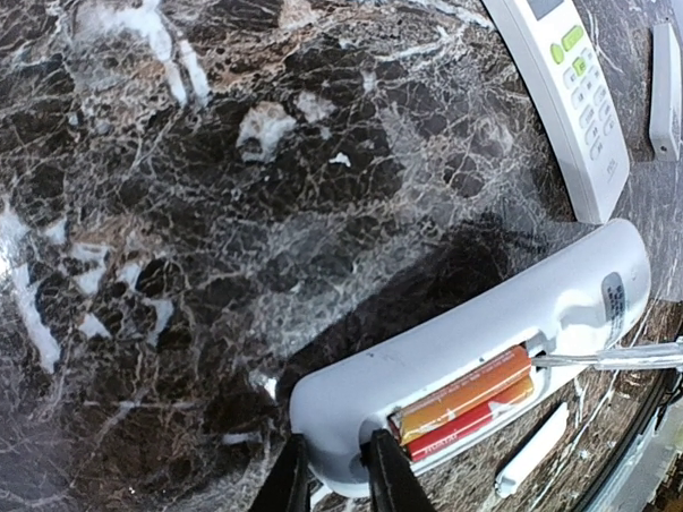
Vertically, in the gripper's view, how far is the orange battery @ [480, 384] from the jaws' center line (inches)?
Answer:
Up: 0.5in.
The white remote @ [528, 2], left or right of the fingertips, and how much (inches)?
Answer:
Right: 2.9in.
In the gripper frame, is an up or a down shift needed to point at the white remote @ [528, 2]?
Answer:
Up.
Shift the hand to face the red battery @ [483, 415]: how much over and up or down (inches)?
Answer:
Right: 1.6in; up: 0.1in.
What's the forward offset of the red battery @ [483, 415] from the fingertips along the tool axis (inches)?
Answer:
About 0.3in.
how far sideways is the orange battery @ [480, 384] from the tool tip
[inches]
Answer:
Right: 1.5in.
